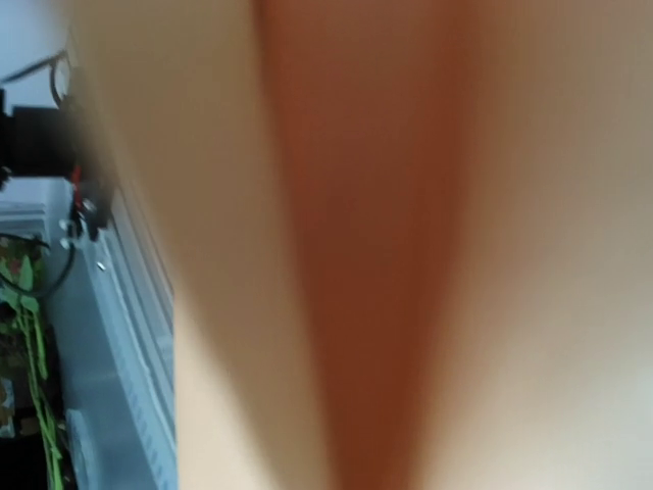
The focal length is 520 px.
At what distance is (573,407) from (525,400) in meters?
0.013

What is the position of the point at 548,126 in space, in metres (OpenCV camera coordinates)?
(0.052, -0.028, 0.113)

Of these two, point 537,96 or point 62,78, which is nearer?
point 537,96

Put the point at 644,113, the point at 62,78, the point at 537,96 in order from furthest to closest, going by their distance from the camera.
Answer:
the point at 62,78 > the point at 537,96 > the point at 644,113

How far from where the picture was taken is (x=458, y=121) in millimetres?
136

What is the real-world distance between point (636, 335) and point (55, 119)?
432 millimetres

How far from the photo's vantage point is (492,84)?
0.126m

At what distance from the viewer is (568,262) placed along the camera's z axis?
108mm

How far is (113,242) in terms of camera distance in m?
0.364

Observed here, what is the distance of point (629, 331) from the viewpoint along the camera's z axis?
3.75 inches

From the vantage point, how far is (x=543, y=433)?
11.1 centimetres

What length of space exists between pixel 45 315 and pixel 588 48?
789 mm

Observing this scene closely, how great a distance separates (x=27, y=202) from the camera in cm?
65.8

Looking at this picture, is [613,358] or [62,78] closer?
[613,358]

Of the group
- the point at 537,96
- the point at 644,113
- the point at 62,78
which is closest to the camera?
the point at 644,113

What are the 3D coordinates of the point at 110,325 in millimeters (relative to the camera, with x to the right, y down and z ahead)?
(-159, 60, 375)

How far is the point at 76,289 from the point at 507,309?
47.3 cm

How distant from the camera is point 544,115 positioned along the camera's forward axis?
11.4 centimetres

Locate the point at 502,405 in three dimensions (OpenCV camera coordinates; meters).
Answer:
(0.044, 0.039, 0.121)

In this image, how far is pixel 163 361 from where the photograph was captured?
0.943ft

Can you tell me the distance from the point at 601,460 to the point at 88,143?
42.0 centimetres

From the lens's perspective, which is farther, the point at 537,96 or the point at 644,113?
the point at 537,96

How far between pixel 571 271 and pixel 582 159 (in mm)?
25
